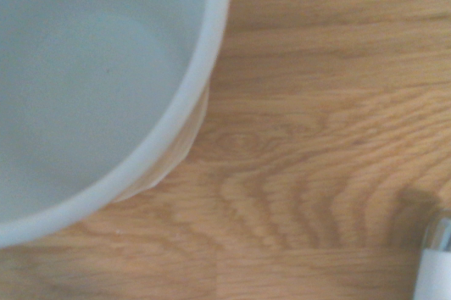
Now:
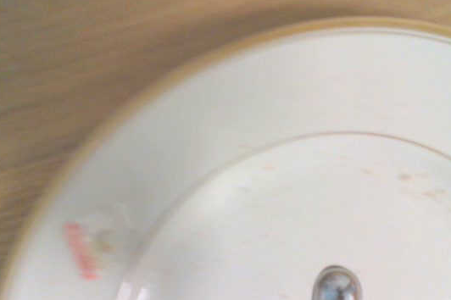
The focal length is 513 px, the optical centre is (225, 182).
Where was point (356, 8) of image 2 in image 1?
out of view
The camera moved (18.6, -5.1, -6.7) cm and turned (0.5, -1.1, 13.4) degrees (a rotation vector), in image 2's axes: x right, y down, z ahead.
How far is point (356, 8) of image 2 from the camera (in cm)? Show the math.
In image 1: out of view, so can't triangulate
Depth by eye ≈ 23.6 cm
